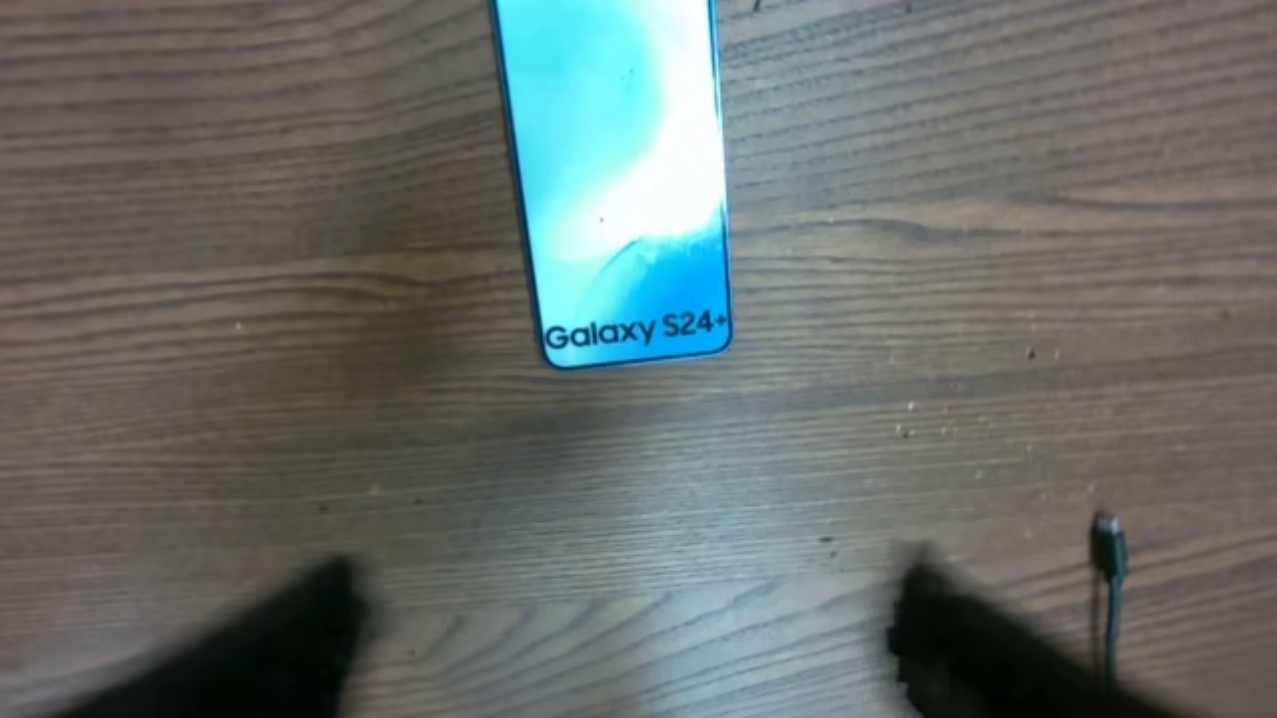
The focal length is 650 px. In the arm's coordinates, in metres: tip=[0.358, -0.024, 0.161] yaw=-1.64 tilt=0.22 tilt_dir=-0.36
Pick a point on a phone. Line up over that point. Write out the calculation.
Phone: at (609, 60)
Spot straight below the gripper: (612, 345)
Gap right in the image ~ -0.001 m
Gap up in the image ~ 0.102 m
Image right, in the arm's axes = (cos(yaw), sin(yaw)) = (cos(-1.64), sin(-1.64)) = (-0.069, -0.998)
Image up, in the arm's axes = (-sin(yaw), cos(yaw)) = (0.998, -0.069)
Move = gap right * image right + gap up * image up = -0.001 * (-0.069, -0.998) + 0.102 * (0.998, -0.069) = (0.102, -0.006) m
Goal = tip + move = (0.358, -0.024) + (0.102, -0.006) = (0.460, -0.030) m
Distance to move = sqrt(0.102**2 + (-0.006)**2) = 0.102 m
Lined up before the move (within 0.02 m)? 0.102 >= 0.02, so no
